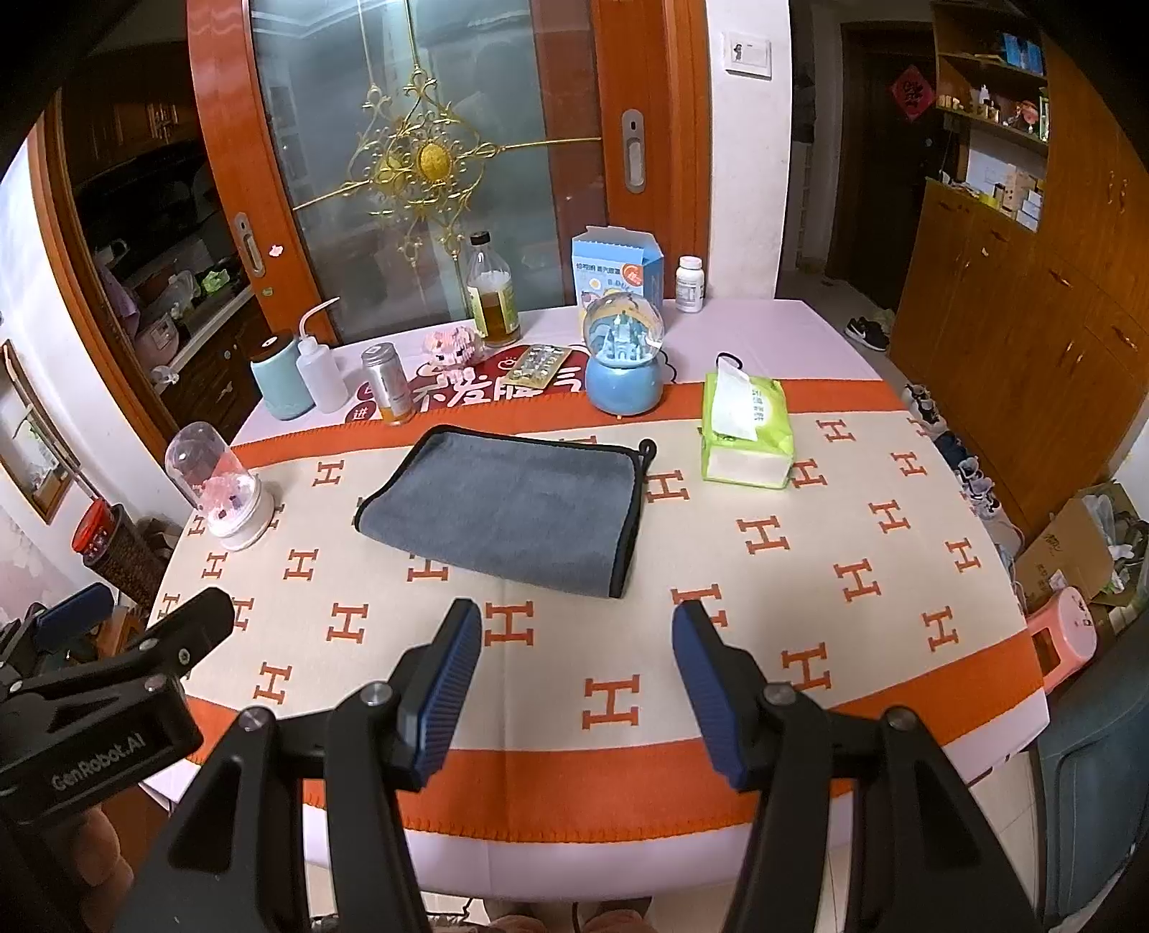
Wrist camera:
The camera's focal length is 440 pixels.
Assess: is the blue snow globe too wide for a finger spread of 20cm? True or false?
false
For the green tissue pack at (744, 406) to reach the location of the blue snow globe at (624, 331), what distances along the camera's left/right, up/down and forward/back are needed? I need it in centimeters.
left 13.0cm, up 9.5cm and forward 3.8cm
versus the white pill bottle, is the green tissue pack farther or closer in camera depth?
closer
